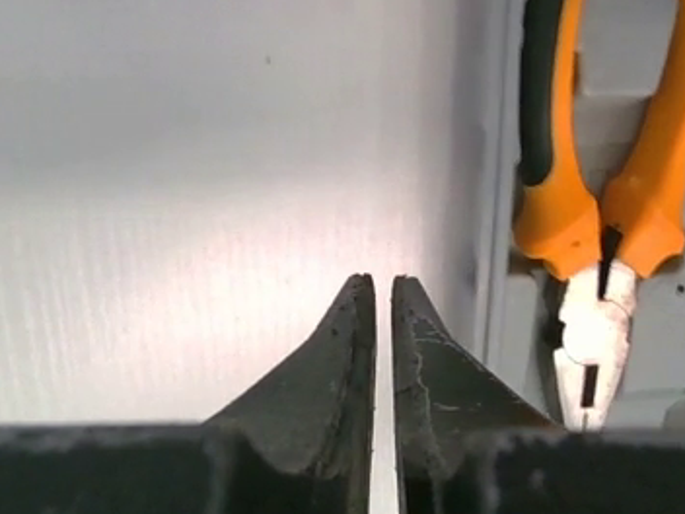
Question: Suppose the image is cut in two down the middle and only the left piece is saved. Is the pliers seen at (x=563, y=230) in the saved piece?
Answer: no

Question: If you stood where the camera is, facing the same way, which way, left or right, would you turn your head to look straight at the pliers seen at (x=563, y=230)?
Answer: right

